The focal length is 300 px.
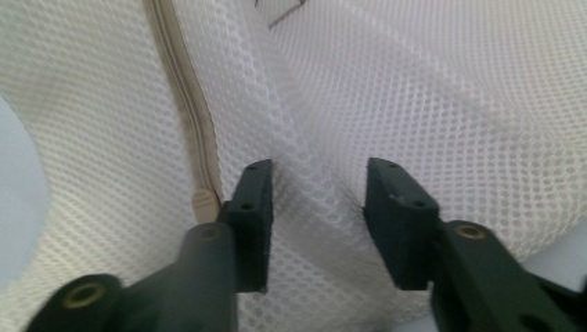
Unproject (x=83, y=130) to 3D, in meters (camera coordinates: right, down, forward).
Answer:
(-0.087, -0.015, 0.124)

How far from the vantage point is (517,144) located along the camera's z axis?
12.3 cm

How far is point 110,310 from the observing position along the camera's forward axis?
0.05m

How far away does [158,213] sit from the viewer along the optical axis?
0.396ft

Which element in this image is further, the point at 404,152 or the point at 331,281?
the point at 404,152

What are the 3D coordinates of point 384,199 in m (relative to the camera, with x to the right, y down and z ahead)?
(0.025, 0.010, 0.083)

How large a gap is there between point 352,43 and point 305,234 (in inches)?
5.43

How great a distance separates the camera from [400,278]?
0.08 metres

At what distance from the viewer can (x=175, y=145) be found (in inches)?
4.60

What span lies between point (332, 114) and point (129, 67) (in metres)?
0.10

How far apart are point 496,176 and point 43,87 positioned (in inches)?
7.29

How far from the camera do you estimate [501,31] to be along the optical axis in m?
0.18

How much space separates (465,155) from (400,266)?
8.1 cm

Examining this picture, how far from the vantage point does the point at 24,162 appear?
0.569ft

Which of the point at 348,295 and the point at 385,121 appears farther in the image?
the point at 385,121

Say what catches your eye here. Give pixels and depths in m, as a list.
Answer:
- zipper (187, 132): 0.116 m

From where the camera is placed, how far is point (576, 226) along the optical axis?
11.6 cm

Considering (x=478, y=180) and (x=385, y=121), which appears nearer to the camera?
(x=478, y=180)
